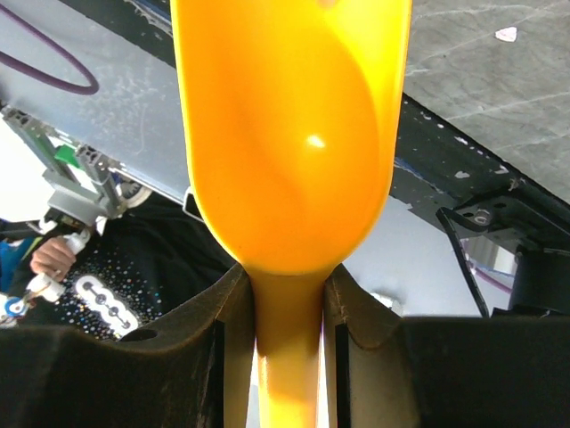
lens-to-pixel [559, 20] distance ... 168 millimeters
more distant of pixel [182, 257] / pixel [551, 212] ... pixel [182, 257]
depth reading for pixel [295, 94] ... 104 millimeters
pixel [282, 57] distance from lens ... 101 millimeters
farther from lens, pixel [446, 73] or pixel [553, 304] ... pixel [553, 304]
true distance pixel [282, 57] to pixel [553, 304] ... 301 millimeters
